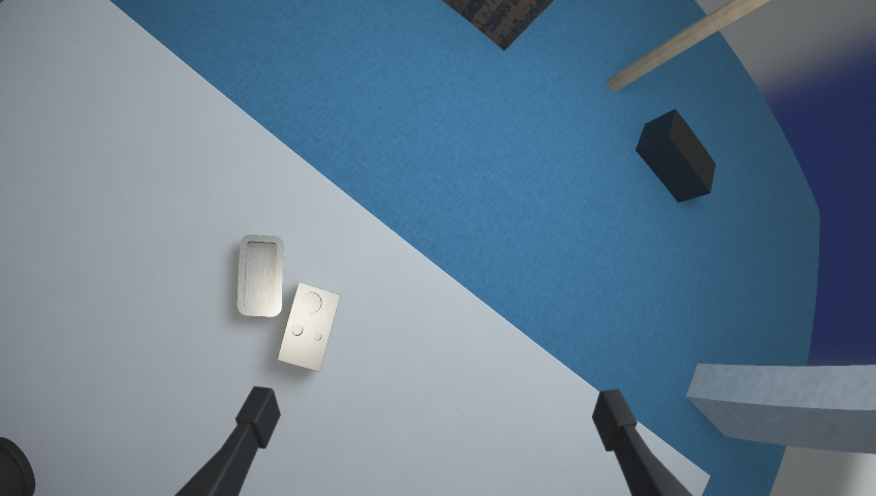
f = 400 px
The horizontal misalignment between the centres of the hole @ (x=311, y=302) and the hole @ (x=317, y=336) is 4 cm.
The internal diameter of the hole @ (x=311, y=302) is 2 cm.
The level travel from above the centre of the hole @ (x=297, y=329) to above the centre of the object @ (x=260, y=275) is 7 cm.
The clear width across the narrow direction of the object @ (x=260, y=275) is 3 cm.
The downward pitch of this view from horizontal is 67°.
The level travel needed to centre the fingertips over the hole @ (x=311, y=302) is 4 cm.
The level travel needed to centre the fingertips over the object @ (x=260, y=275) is 10 cm.
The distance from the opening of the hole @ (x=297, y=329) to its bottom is 2 cm.
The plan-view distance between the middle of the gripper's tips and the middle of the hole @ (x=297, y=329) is 4 cm.
